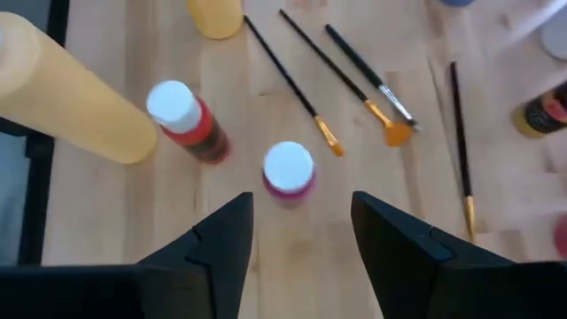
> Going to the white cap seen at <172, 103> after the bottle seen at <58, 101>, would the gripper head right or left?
right
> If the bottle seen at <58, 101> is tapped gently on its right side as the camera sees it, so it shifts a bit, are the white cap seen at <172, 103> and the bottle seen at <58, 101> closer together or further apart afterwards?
further apart
